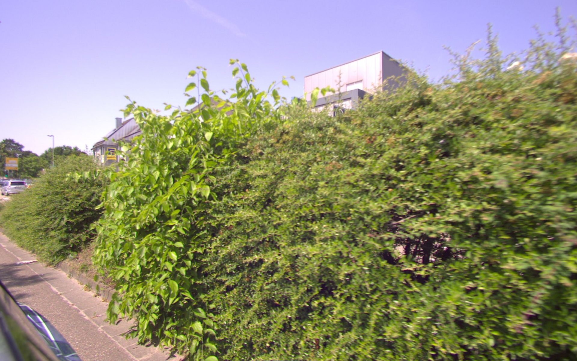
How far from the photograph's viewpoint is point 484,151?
1.26 metres

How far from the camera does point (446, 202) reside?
128 cm

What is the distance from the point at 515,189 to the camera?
1.16 metres

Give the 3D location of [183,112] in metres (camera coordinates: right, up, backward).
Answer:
(-0.84, 0.54, -2.50)

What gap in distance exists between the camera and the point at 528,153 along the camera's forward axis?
3.82 feet

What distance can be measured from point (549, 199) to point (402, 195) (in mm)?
531

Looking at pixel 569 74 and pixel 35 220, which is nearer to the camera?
pixel 569 74

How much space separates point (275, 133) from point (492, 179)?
81.6 ft

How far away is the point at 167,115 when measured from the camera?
2525 mm

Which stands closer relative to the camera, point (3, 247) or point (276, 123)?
point (3, 247)

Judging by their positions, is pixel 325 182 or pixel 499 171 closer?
pixel 499 171

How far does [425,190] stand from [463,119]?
38 centimetres

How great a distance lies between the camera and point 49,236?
5837 millimetres

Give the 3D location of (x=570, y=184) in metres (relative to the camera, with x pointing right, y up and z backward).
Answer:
(1.02, -0.02, -1.07)

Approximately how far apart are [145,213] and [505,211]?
45.2 feet

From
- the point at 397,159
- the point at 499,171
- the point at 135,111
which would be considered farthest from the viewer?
the point at 135,111

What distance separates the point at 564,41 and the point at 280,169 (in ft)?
6.11

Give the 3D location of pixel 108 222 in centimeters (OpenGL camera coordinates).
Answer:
(-388, -93, -662)

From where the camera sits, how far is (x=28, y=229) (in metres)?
6.05

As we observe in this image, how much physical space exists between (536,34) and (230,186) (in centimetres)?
216

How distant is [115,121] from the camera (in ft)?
188

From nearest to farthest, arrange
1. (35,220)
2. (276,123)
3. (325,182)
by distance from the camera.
(325,182), (35,220), (276,123)

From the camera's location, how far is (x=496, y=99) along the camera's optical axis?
54.6 inches
